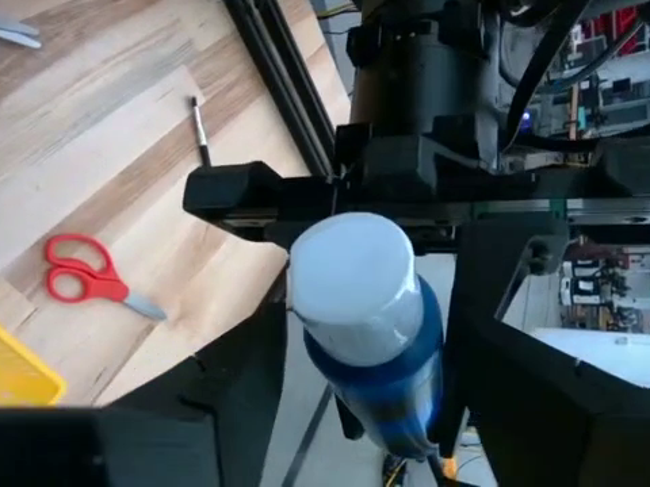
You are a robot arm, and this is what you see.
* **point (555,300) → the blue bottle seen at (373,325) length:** 231.2 inches
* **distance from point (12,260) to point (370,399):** 13.2 inches
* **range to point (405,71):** 6.2 inches
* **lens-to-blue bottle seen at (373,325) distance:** 3.4 inches
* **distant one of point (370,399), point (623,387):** point (370,399)
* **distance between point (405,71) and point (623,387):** 5.0 inches
